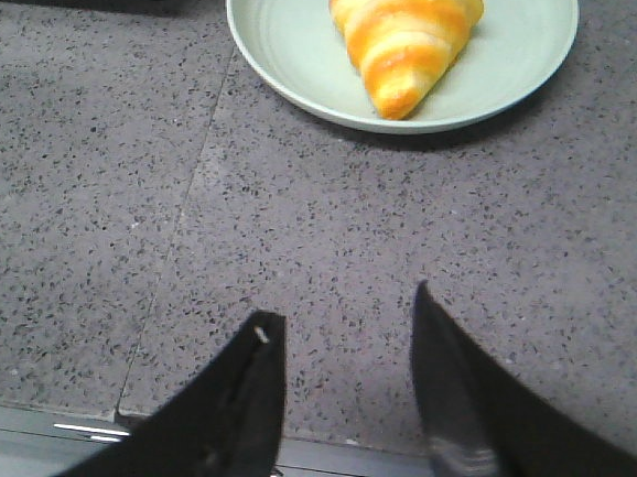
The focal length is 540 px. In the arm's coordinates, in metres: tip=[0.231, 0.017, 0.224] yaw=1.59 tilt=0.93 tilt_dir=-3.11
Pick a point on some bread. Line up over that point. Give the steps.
Bread: pixel (406, 6)
Spot straight below the gripper: (358, 442)
Error right in the image ≈ 0.032 m
Error up in the image ≈ 0.196 m
Image right, in the arm's axes = (cos(yaw), sin(yaw)) = (cos(1.59), sin(1.59)) = (-0.019, 1.000)
Image up, in the arm's axes = (-sin(yaw), cos(yaw)) = (-1.000, -0.019)
Move = error right × image right + error up × image up = 0.032 × (-0.019, 1.000) + 0.196 × (-1.000, -0.019) = (-0.197, 0.028) m
Goal = tip + move = (0.231, 0.017) + (-0.197, 0.028) = (0.034, 0.045) m
Length of the move = √((-0.197)² + 0.028²) = 0.199 m
Lined up before moving (within 0.02 m)? 0.199 ≥ 0.02, so no
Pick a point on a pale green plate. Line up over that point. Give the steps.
Pale green plate: pixel (283, 30)
Spot straight below the gripper: (358, 442)
Error right in the image ≈ -0.037 m
Error up in the image ≈ 0.227 m
Image right, in the arm's axes = (cos(yaw), sin(yaw)) = (cos(1.59), sin(1.59)) = (-0.019, 1.000)
Image up, in the arm's axes = (-sin(yaw), cos(yaw)) = (-1.000, -0.019)
Move = error right × image right + error up × image up = -0.037 × (-0.019, 1.000) + 0.227 × (-1.000, -0.019) = (-0.226, -0.041) m
Goal = tip + move = (0.231, 0.017) + (-0.226, -0.041) = (0.005, -0.024) m
Length of the move = √((-0.226)² + (-0.041)²) = 0.230 m
Lined up before moving (within 0.02 m)? 0.230 ≥ 0.02, so no
